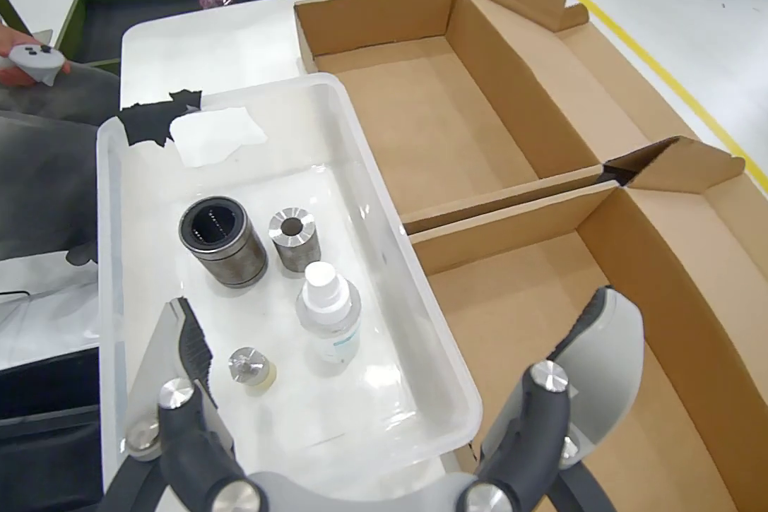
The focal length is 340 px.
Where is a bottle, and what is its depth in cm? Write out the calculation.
Position in the image: (328, 306)
Edges: (297, 312), (360, 312)
Size in the image = 360 - 297 = 63 px
True size ~ 3.8 cm
Depth = focal length * true size / size in the image = 340 * 3.8 / 63 = 20.5 cm
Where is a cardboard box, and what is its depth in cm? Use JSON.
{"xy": [723, 454], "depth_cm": 24.4}
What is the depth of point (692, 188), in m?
0.349
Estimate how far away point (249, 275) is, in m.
0.292
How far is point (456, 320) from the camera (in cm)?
29.7
